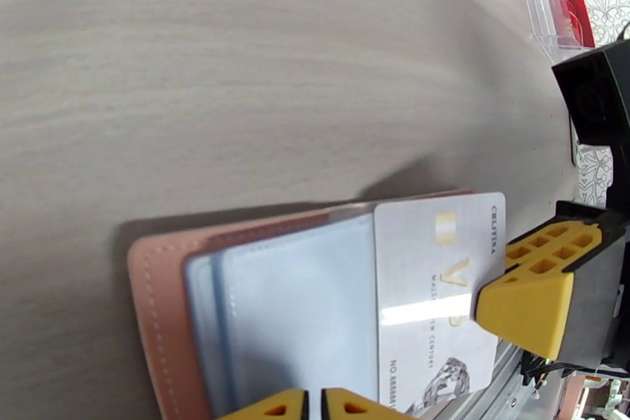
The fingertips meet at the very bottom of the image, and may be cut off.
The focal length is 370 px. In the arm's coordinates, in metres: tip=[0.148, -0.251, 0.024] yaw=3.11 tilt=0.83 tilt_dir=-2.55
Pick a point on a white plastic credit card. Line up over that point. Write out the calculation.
White plastic credit card: pixel (432, 308)
Where the gripper would land: (271, 387)
Gap right in the image ≈ 0.056 m
Gap up in the image ≈ 0.019 m
Image right, in the arm's axes = (cos(yaw), sin(yaw)) = (cos(3.11), sin(3.11)) = (-1.000, 0.032)
Image up, in the arm's axes = (-sin(yaw), cos(yaw)) = (-0.032, -1.000)
Move = gap right × image right + gap up × image up = 0.056 × (-1.000, 0.032) + 0.019 × (-0.032, -1.000) = (-0.057, -0.017) m
Goal = tip + move = (0.148, -0.251) + (-0.057, -0.017) = (0.091, -0.268) m
Length of the move = √((-0.057)² + (-0.017)²) = 0.059 m
Lined up before the move (within 0.02 m)? 0.059 ≥ 0.02, so no
